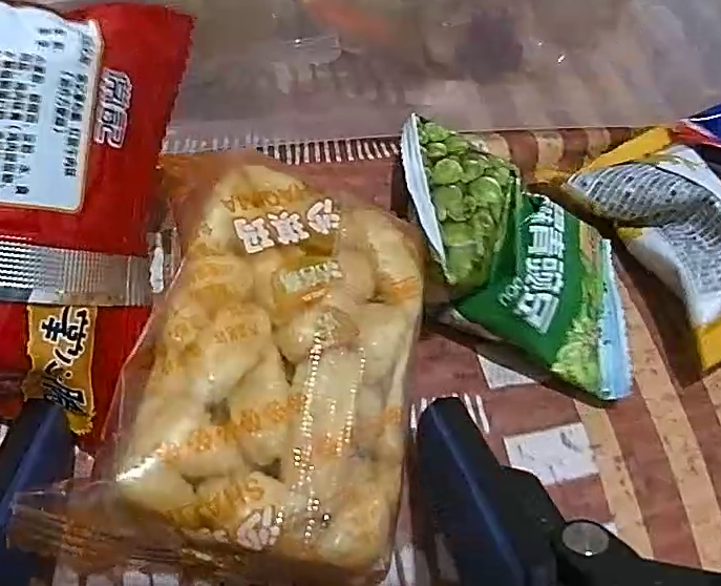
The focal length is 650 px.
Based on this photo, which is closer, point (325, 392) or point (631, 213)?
point (325, 392)

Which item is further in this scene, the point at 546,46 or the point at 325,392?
the point at 546,46

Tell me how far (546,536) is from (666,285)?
100mm

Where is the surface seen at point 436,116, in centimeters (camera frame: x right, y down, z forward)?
(2.3, -5.0, 18.1)

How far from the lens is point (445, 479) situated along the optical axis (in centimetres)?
10.4

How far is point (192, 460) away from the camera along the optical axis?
0.289ft

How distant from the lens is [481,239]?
0.138 meters

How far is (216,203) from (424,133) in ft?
0.203

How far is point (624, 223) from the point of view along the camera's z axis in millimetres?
170

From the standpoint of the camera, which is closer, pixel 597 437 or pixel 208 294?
pixel 208 294

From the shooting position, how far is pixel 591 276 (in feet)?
0.490

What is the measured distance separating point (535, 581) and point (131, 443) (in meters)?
0.059

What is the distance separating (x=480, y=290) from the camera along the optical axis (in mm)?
134

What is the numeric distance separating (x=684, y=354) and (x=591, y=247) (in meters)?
0.041

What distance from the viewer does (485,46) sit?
0.528ft

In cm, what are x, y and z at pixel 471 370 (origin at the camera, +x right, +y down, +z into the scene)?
(2.5, 1.7, 14.3)

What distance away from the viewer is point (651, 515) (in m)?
0.128

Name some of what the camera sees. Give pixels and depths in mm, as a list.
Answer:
- puffed-snack pack (264, 374): 99 mm
